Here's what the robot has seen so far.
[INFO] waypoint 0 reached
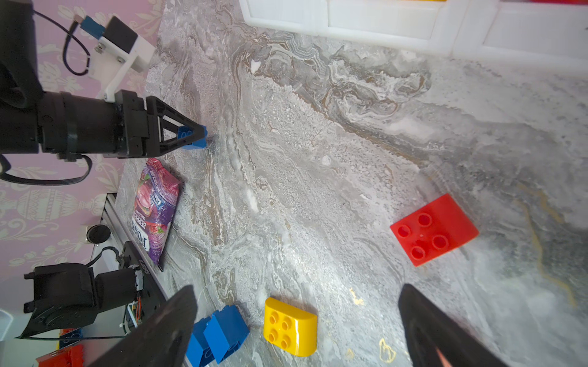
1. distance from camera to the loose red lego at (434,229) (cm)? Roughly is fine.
15 centimetres.
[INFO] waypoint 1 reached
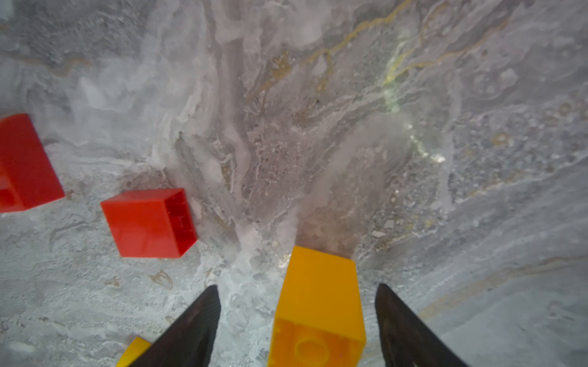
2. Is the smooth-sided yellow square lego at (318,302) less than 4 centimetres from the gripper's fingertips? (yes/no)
Yes.
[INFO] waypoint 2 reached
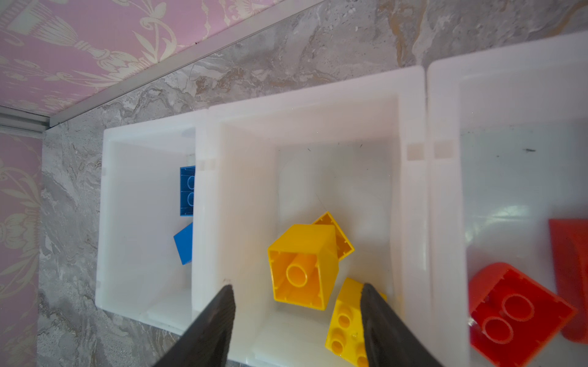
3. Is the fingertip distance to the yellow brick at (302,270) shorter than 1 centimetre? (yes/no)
No.
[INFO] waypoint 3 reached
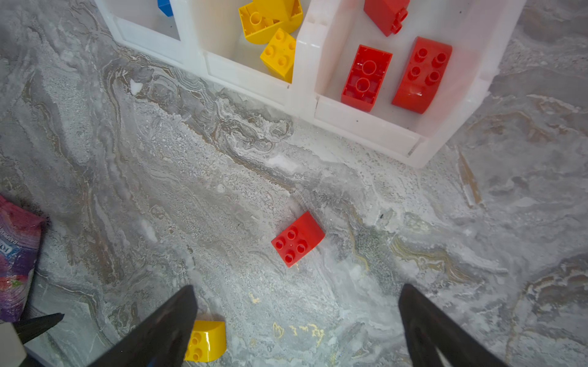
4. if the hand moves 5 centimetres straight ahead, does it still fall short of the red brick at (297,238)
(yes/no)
Yes.
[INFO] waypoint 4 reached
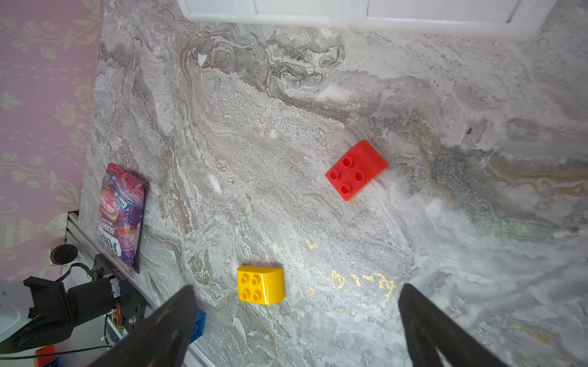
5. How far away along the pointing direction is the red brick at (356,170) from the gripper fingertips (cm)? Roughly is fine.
11 centimetres.
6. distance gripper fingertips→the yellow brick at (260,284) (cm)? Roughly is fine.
15 centimetres.
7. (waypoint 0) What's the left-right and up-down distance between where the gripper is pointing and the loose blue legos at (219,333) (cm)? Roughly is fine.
Left: 9 centimetres / down: 17 centimetres.
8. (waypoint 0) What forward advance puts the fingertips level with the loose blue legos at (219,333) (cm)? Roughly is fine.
8 centimetres.
